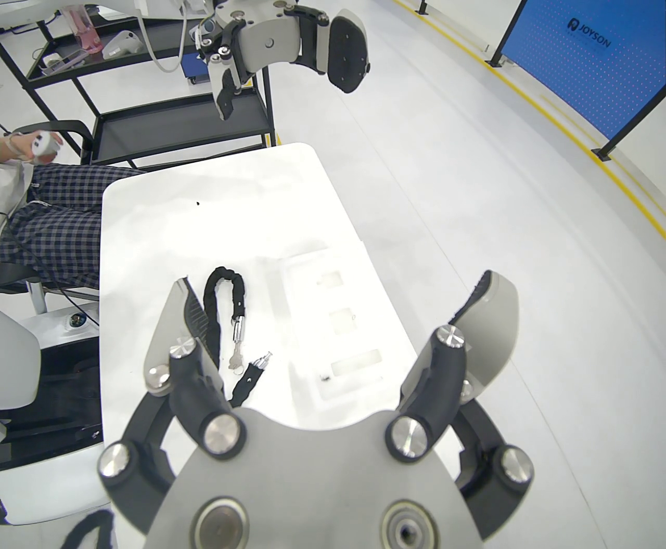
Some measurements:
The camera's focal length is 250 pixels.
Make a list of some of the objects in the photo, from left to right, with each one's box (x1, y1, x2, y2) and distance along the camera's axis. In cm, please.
- black utility cart: [0, 18, 276, 167], 103.0 cm
- pink liquid bottle: [60, 5, 104, 54], 70.5 cm
- silver key: [229, 341, 244, 371], 48.4 cm

